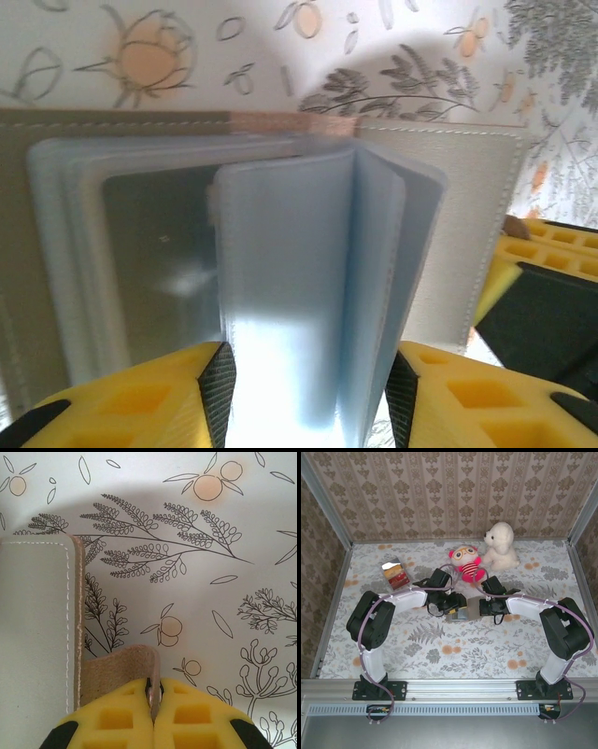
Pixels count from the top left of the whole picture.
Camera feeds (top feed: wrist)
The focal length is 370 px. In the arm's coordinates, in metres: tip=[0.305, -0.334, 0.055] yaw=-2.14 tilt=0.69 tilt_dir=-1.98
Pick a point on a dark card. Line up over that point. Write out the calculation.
Dark card: at (154, 242)
Spot straight below the gripper: (289, 341)
Gap right in the picture ≈ -0.023 m
Gap up in the picture ≈ 0.027 m
Picture right, in the arm's axes = (cos(yaw), sin(yaw)) = (cos(-2.14), sin(-2.14)) = (-0.539, -0.842)
Picture up, in the arm's axes = (-sin(yaw), cos(yaw)) = (0.842, -0.539)
Move = gap right * picture right + gap up * picture up = -0.023 * (-0.539, -0.842) + 0.027 * (0.842, -0.539) = (0.035, 0.005) m
Target = tip + move = (0.305, -0.334) + (0.035, 0.005) = (0.340, -0.329) m
Distance to move = sqrt(0.035^2 + 0.005^2) = 0.035 m
Lined up before moving (within 0.02 m)? 0.035 >= 0.02, so no
